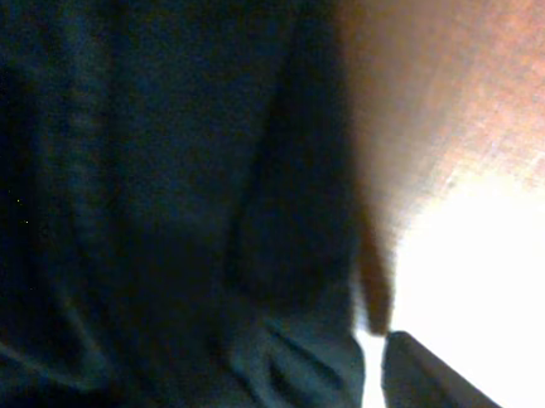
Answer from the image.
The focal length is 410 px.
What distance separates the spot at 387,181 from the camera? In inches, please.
3.3 in
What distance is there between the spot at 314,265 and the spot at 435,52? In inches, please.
1.9 in
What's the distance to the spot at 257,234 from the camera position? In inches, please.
3.5 in
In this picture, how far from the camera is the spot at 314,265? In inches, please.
3.5 in
